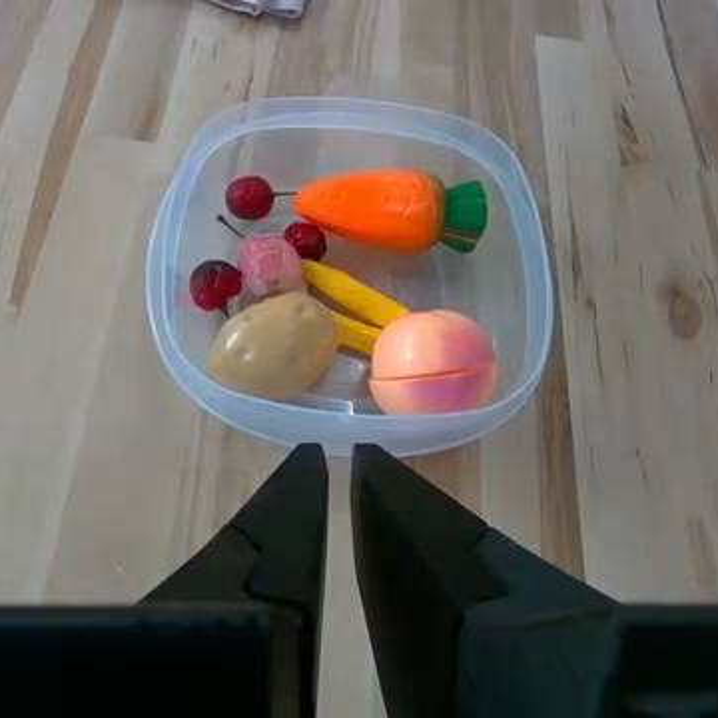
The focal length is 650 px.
### Compare the tupperware and the tan potato. Which is longer in real life?
The tupperware.

### Is the gripper opening of 0.06 meters wide enough to fit around the carrot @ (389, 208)?
Yes.

### Keeping the tan potato where it is, which way must the carrot be moved to reach it, right or left?
Left.

### In camera terms, the target is the tupperware @ (292, 140): what left/right, up/down and forward/back move should the tan potato @ (274, 348) make to get there? Give it in meters.
0.008 meters right; 0.124 meters up; 0.104 meters forward.

